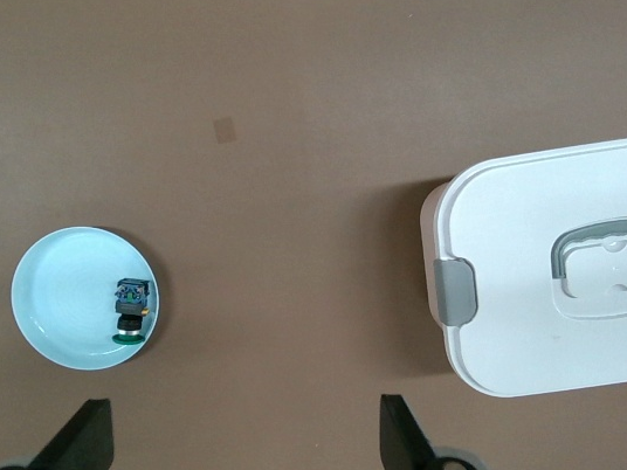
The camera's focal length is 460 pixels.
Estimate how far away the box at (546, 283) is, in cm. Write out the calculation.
True span ≈ 23.6 cm
Opposite edges: (529, 153), (561, 391)
Apparent span = sqrt((561 - 529)^2 + (391 - 153)^2) = 240 px
Distance = focal length * true span / apparent span = 460 * 23.6 / 240 = 45.2 cm
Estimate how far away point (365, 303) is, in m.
0.588
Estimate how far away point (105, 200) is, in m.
0.568
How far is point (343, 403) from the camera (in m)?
0.603
